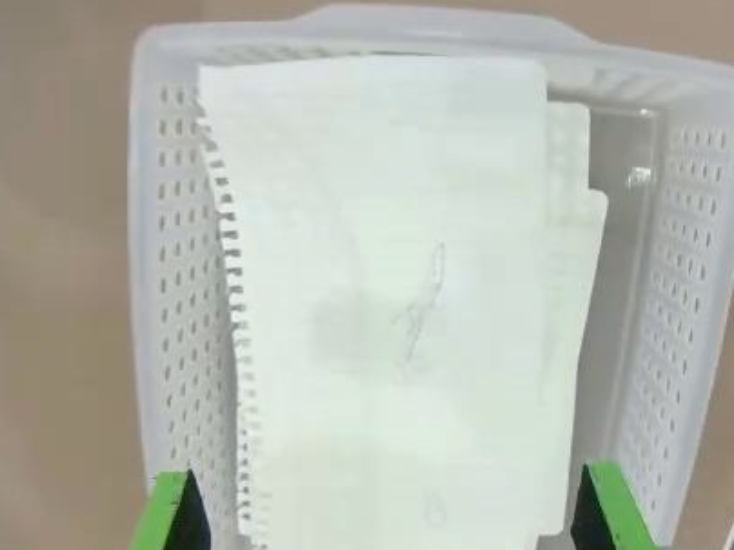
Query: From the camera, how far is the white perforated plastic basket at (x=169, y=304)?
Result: 25.7 cm
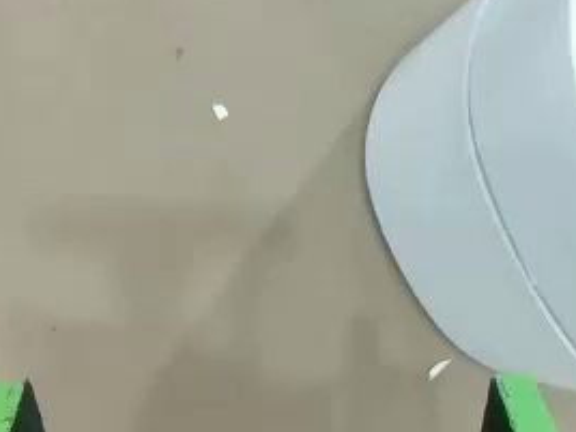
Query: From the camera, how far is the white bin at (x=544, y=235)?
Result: 15.3 cm
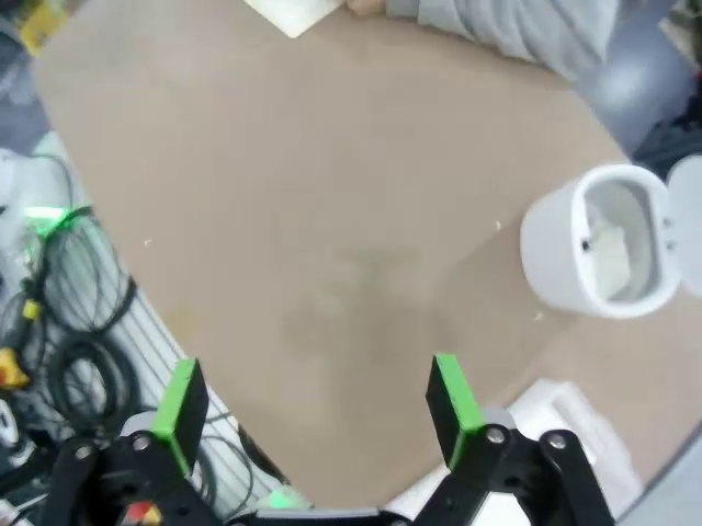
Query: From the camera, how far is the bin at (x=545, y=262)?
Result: 36.4 cm
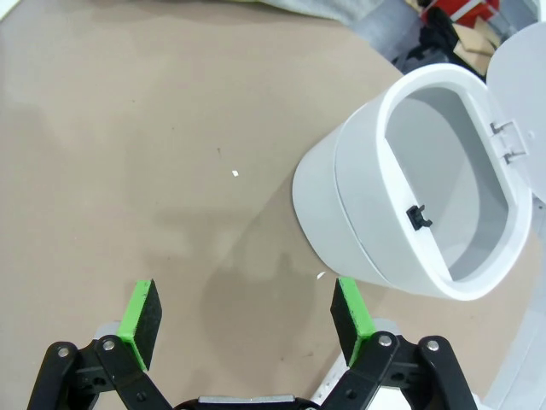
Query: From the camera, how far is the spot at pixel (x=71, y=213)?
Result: 21.8 cm
